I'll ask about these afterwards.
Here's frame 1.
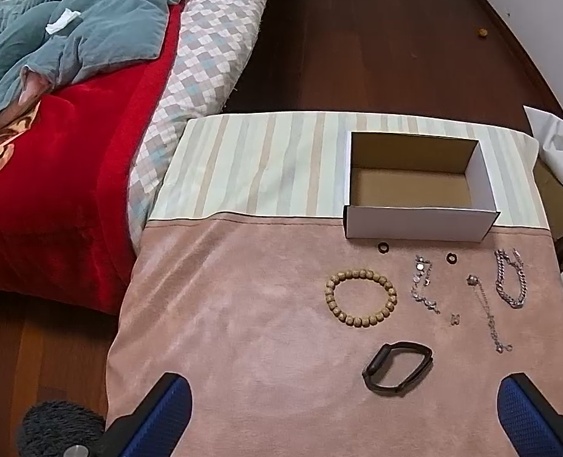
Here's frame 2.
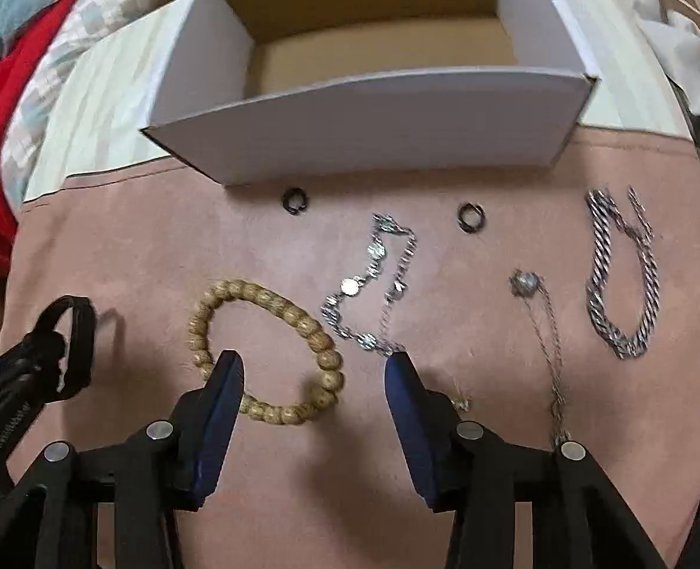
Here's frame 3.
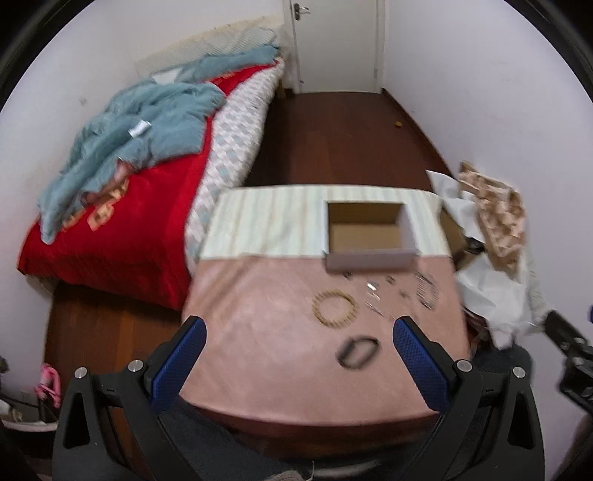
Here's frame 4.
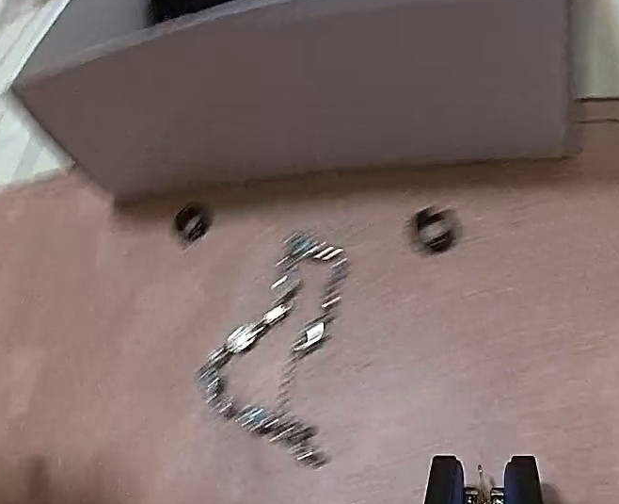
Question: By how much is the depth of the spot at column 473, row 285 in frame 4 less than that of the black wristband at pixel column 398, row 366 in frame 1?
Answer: 21 cm

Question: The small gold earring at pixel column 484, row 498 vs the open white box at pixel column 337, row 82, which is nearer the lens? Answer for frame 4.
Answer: the small gold earring

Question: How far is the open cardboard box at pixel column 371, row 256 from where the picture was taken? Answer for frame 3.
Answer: approximately 38 cm

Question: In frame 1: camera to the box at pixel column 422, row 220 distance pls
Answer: approximately 40 cm

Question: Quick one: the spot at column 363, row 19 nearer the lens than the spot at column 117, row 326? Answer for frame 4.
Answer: yes

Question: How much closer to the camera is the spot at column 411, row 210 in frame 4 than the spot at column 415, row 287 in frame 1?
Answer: 23 cm

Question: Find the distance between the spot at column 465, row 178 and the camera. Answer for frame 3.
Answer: approximately 77 cm

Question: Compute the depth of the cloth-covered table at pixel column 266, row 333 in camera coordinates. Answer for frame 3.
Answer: approximately 38 cm

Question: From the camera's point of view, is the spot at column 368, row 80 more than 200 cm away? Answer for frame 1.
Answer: no

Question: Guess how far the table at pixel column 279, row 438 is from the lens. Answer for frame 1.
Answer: approximately 33 cm

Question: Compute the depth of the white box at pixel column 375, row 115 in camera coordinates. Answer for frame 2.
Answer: approximately 13 cm

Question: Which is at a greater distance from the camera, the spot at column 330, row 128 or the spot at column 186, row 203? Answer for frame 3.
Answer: the spot at column 330, row 128

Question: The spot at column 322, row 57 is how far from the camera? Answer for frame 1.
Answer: approximately 140 cm

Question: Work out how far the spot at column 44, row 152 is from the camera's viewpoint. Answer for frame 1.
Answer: approximately 55 cm

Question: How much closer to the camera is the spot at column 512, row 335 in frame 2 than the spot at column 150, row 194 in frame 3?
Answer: 38 cm

